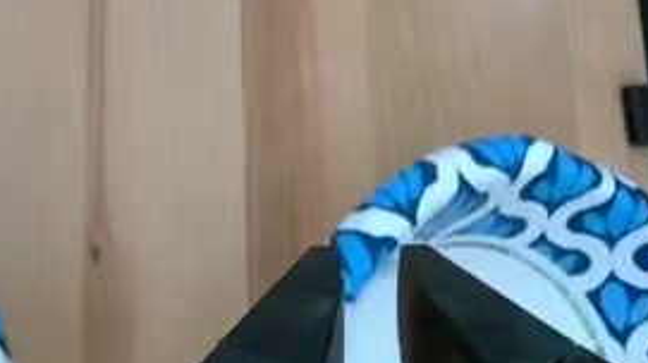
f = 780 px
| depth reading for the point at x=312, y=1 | 251 mm |
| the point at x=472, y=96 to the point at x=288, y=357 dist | 218 mm |
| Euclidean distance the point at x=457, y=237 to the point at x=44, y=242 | 120 mm |
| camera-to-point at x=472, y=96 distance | 277 mm |
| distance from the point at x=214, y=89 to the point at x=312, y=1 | 48 mm |
